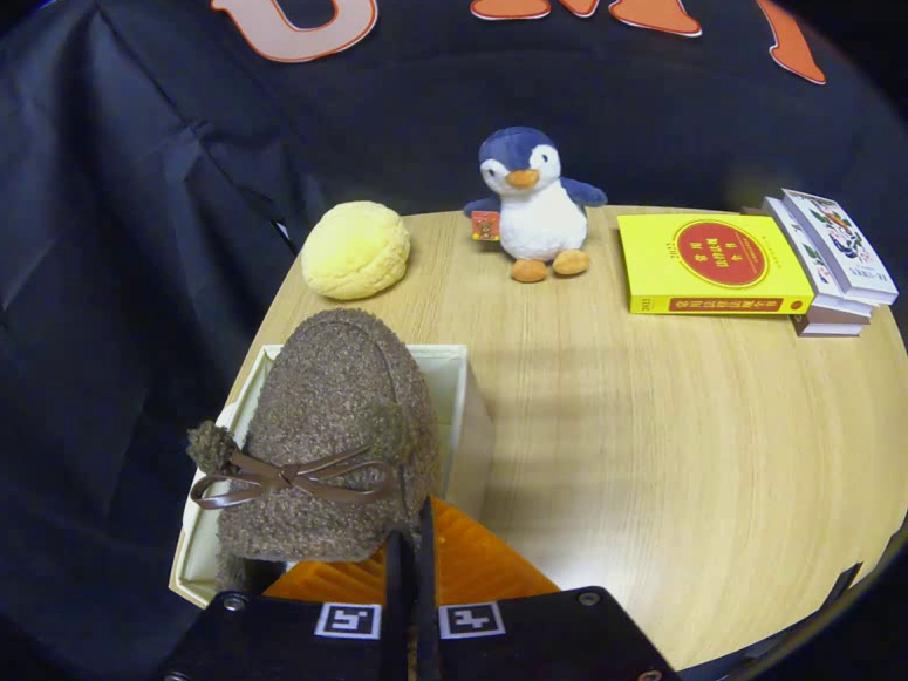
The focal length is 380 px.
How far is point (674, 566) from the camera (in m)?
0.249
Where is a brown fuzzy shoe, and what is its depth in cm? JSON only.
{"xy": [336, 426], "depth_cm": 13.9}
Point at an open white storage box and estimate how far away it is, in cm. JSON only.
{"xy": [464, 385], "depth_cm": 25.4}
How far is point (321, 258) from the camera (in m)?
0.513
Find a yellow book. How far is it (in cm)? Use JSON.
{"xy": [714, 261], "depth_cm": 37.8}
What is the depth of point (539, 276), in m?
0.499
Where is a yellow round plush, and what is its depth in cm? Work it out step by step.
Pixel: (355, 250)
Opposite edges: (301, 251), (409, 251)
Size in pixels = 409 - 301 = 108 px
Actual size ≈ 15.6 cm
Distance from the camera = focal length * actual size / size in pixels = 380 * 15.6 / 108 = 54.9 cm
